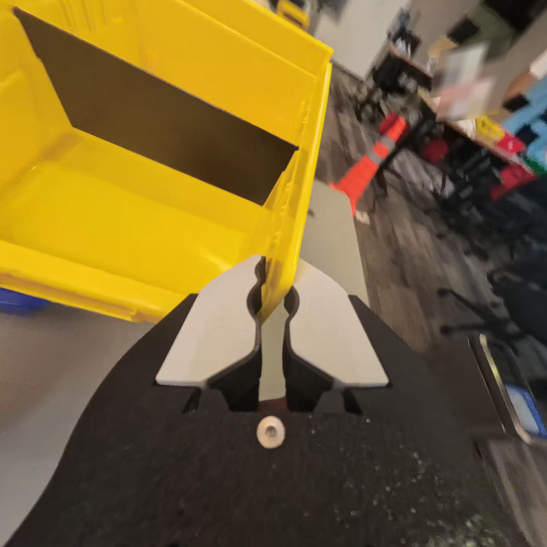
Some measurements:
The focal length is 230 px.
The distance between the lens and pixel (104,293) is 12.2 cm.
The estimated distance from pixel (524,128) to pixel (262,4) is 506.1 cm.
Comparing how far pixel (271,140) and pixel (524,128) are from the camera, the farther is pixel (524,128).
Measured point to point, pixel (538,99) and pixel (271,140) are 675.6 cm apart.
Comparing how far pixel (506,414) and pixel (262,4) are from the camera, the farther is pixel (262,4).
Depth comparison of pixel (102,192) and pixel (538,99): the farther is pixel (538,99).
